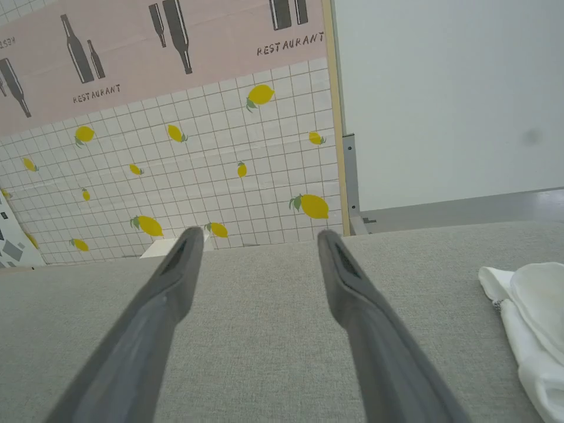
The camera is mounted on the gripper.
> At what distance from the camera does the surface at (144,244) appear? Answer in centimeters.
105.1 centimeters
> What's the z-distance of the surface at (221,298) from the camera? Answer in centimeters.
32.7 centimeters
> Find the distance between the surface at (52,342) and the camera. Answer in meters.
0.294 meters
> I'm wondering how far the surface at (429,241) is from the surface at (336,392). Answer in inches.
9.6 inches
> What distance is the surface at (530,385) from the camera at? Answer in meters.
0.194 meters
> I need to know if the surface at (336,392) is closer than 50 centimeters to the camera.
yep
